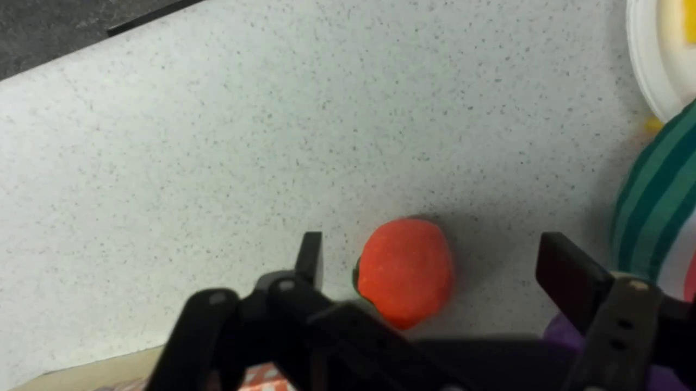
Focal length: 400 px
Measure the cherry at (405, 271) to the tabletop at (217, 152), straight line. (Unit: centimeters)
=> 13.1 cm
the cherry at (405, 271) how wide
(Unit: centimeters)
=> 5.3 cm
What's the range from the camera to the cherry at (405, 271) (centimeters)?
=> 20.0 cm
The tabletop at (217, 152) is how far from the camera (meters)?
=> 0.239 m
